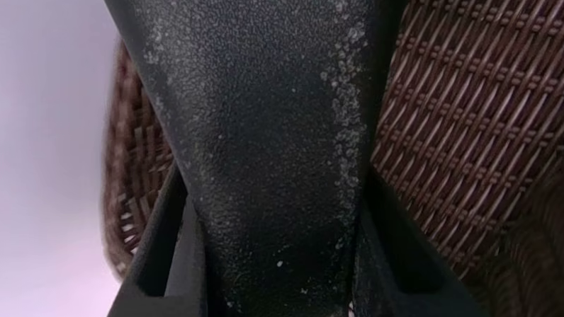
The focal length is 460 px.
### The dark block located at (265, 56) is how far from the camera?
7.0 centimetres

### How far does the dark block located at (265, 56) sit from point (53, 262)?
21.4 centimetres

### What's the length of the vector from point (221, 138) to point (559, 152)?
16.4 centimetres

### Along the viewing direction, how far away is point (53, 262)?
23.3 centimetres

